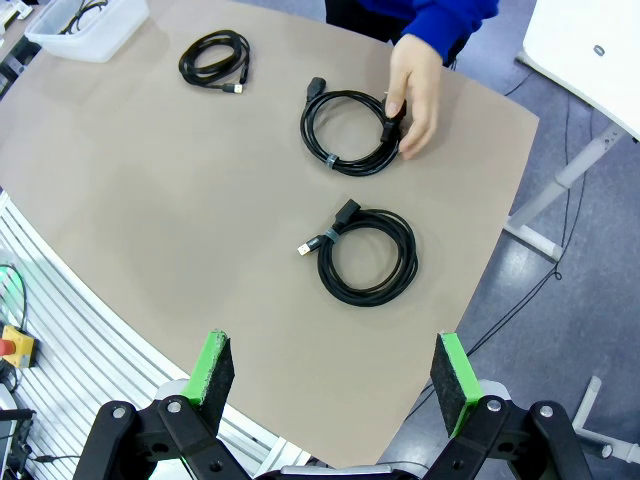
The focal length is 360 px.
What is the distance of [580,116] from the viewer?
4.762 feet

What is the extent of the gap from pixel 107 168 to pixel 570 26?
0.997m

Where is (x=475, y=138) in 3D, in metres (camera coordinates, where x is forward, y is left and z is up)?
(0.488, -0.228, 0.163)

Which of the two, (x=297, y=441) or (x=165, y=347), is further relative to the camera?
(x=165, y=347)

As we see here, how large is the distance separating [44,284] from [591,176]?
6.833 ft

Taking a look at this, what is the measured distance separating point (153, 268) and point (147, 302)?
0.162 ft

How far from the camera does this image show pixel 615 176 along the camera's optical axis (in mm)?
1348

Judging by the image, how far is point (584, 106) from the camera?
146.3 centimetres

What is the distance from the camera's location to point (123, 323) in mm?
606

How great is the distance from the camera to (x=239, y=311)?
45.2 cm

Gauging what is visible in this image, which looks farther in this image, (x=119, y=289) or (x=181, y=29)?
(x=181, y=29)

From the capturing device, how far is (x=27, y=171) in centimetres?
56.2

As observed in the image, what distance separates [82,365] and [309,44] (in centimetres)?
75.3

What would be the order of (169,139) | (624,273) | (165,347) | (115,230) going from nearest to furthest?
(165,347) → (115,230) → (169,139) → (624,273)

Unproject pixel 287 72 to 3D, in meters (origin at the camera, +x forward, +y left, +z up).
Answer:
(0.548, 0.057, 0.290)

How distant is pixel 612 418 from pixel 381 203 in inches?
60.69

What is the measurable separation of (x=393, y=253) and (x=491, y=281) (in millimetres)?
1021

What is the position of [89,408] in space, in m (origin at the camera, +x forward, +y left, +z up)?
(0.570, 0.466, -0.321)

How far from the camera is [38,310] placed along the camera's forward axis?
0.634 m

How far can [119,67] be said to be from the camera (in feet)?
1.980

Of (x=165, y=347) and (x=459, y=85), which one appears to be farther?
(x=459, y=85)

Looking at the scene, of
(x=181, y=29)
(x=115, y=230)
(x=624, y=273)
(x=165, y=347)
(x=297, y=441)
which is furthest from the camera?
(x=624, y=273)

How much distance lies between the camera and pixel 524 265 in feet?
4.240
